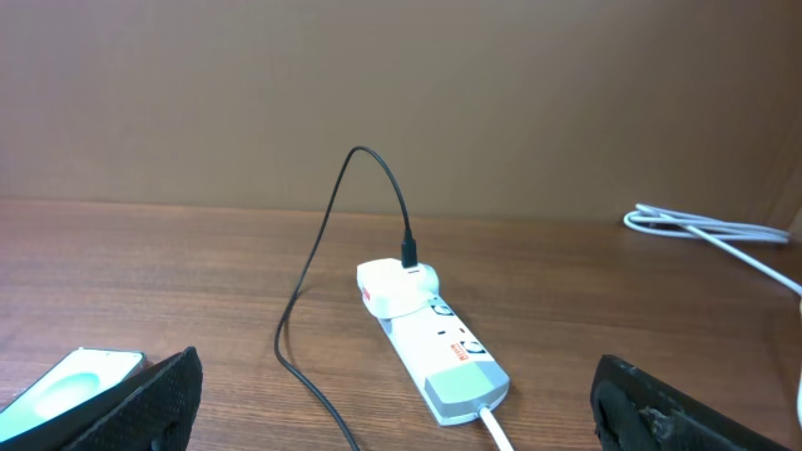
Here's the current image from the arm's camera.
What distance along the pointing axis separates the jaws from the phone in centimetres? No need to be exact. Answer in JSON.
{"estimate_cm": 17}

Is the target, the phone, left or right of where the fingers are? Answer in JSON.
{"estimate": "left"}

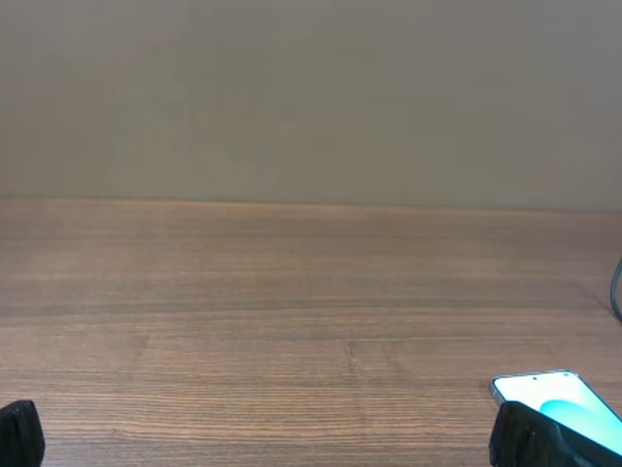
What distance along the pointing axis separates the jaws from the phone in centimetres? No need to be exact. Answer in JSON.
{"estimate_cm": 19}

Is the target, the phone, left or right of where the fingers are? Answer in JSON.
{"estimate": "right"}

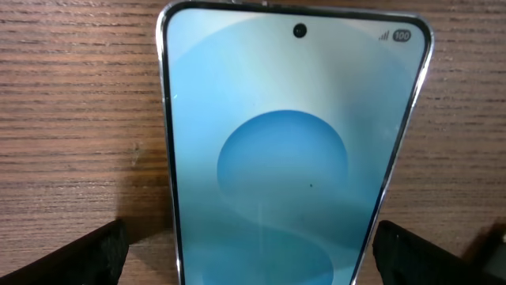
Is the target, the phone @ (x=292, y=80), left or right of where the fingers are? Answer in JSON.
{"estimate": "right"}

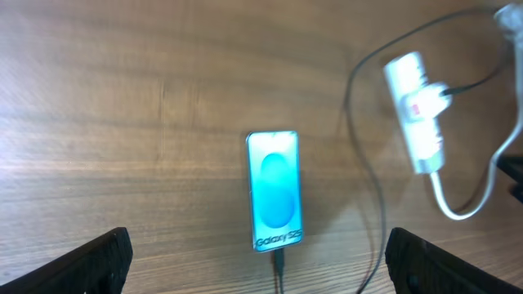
Is the target, the phone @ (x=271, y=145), left or right of where the fingers are? Answer in JSON.
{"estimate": "right"}

